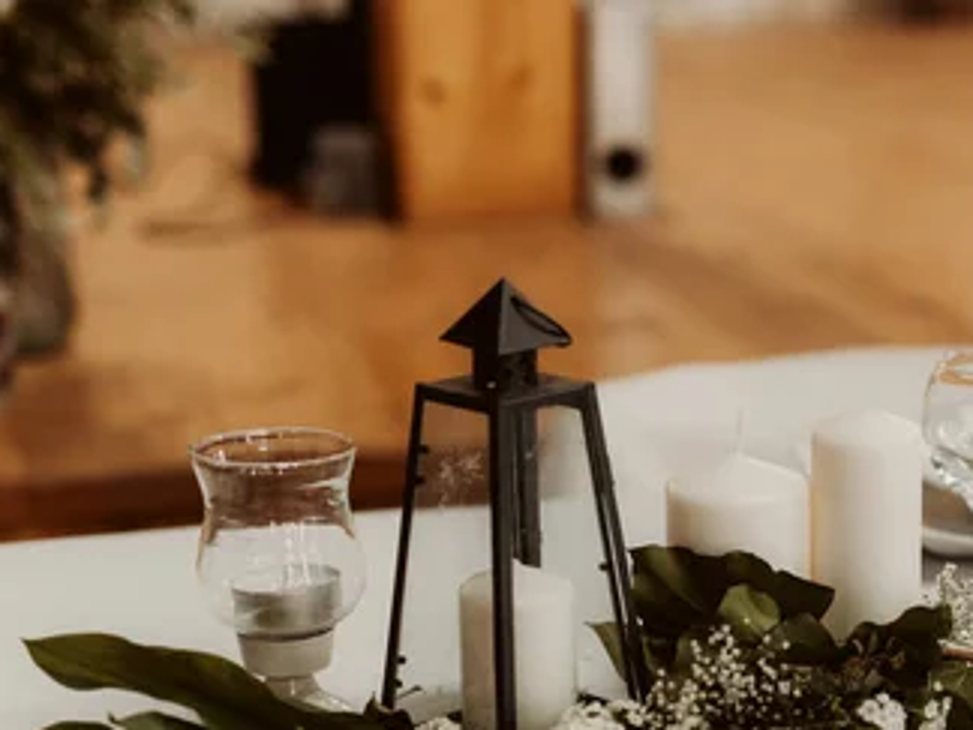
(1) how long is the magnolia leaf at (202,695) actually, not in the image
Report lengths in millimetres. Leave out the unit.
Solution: 223
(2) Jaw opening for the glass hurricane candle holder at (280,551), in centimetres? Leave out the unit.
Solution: 9.4
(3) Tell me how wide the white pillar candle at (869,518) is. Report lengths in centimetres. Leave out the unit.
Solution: 6.8
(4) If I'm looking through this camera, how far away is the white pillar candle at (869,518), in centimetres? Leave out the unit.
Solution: 217.9
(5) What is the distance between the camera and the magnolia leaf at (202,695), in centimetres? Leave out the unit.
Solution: 203.7
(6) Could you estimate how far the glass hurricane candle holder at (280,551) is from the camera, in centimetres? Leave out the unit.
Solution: 211.7
